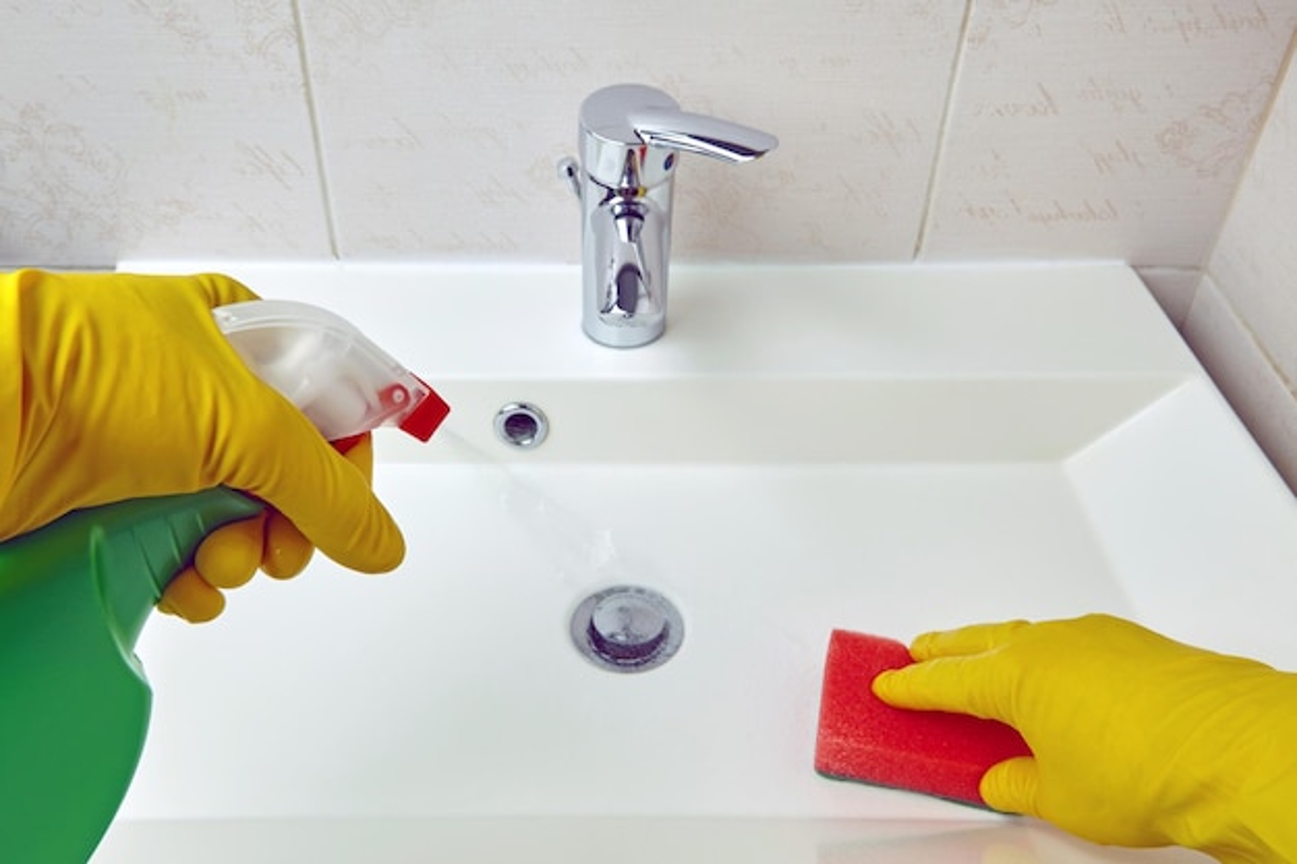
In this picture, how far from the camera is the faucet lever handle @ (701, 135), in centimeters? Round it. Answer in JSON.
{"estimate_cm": 94}
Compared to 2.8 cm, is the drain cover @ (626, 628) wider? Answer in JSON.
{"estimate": true}
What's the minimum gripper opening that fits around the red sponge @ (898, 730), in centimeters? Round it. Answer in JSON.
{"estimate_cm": 7}
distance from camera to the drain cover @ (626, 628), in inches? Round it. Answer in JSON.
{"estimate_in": 41}
